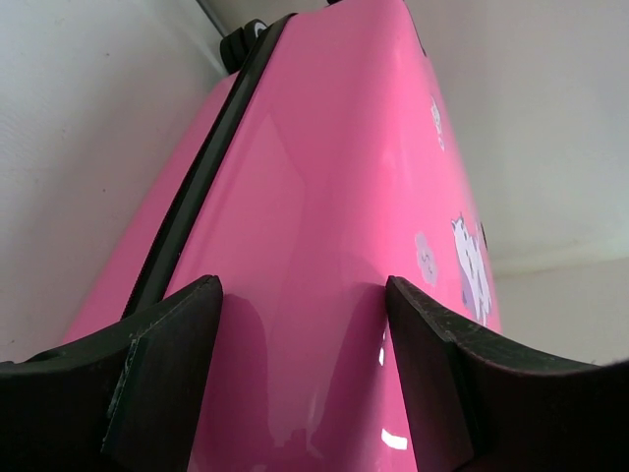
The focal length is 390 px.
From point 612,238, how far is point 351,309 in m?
0.895

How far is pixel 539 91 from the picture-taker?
1.701 feet

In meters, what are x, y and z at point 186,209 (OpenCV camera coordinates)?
(-0.061, -0.015, 0.180)

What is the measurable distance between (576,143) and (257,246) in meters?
0.629

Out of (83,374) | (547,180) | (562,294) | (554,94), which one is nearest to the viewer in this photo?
(83,374)

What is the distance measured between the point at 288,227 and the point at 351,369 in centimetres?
6.0

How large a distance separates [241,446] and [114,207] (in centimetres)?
21.7

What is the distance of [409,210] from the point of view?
187 mm

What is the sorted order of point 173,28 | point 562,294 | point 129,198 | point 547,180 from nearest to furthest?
point 129,198
point 173,28
point 547,180
point 562,294

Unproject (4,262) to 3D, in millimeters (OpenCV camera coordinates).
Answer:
(-170, 11, 207)

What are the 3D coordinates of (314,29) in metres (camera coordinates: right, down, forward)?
(-0.002, -0.144, 0.259)

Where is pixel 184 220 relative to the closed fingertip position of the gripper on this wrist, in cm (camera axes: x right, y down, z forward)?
(-5.5, -2.6, 2.7)

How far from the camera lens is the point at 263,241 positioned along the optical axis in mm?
153

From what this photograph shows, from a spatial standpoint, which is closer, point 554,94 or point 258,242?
point 258,242

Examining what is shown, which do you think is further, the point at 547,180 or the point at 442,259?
the point at 547,180

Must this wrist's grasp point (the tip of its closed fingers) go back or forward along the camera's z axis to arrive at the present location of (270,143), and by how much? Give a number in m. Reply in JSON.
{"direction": "forward", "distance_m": 0.041}

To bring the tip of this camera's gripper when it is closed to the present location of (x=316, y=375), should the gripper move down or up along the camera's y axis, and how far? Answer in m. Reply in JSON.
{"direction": "down", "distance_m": 0.026}

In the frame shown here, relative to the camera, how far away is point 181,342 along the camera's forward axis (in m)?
0.105

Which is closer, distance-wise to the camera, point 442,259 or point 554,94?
point 442,259

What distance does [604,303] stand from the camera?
79.7 cm

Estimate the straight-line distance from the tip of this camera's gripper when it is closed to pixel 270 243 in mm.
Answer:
20

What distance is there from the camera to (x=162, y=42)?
1.144ft

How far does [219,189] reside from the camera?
0.596ft

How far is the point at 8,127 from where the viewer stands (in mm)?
220

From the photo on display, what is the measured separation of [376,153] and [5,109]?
0.708 ft

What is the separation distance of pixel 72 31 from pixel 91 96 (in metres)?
0.046

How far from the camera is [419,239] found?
19.1 centimetres
